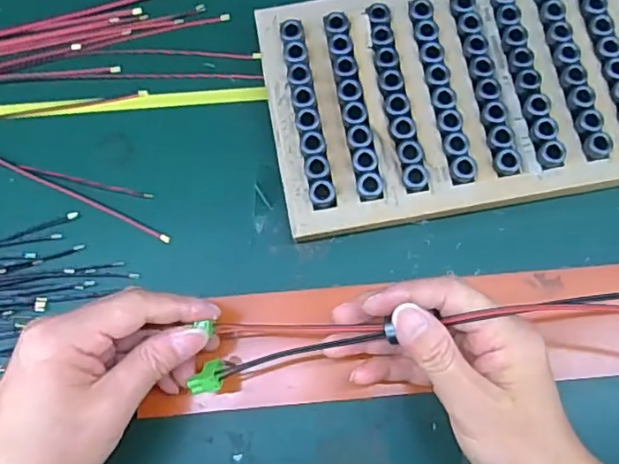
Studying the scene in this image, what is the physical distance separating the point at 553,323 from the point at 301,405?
0.171 m

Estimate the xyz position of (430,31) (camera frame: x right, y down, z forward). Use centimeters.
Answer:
(8.7, -14.2, 40.8)

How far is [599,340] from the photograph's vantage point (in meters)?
0.365

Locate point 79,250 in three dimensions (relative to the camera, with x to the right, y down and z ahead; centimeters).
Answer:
(-15.4, 1.2, 41.8)

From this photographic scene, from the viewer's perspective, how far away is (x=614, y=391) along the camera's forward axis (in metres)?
0.365

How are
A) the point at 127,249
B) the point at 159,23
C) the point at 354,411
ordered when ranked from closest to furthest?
the point at 354,411 < the point at 127,249 < the point at 159,23

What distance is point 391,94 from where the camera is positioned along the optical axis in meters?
0.401

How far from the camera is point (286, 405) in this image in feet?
1.221

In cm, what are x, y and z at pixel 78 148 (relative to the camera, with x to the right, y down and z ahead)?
(-16.3, -6.0, 43.9)

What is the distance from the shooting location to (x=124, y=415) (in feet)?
1.055

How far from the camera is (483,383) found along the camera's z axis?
0.290 metres

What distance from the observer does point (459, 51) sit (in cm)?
40.7

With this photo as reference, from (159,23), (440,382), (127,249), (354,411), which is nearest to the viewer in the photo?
(440,382)

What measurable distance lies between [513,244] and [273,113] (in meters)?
0.191

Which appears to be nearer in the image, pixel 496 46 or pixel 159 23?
pixel 496 46

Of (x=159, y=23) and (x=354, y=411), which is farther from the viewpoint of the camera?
(x=159, y=23)

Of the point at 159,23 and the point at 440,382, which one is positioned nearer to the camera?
the point at 440,382

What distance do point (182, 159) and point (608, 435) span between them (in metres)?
0.345

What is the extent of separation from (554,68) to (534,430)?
0.828ft

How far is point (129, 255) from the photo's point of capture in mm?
417

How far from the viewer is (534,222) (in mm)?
395

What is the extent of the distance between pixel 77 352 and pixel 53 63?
253mm

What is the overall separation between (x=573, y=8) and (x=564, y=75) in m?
0.055
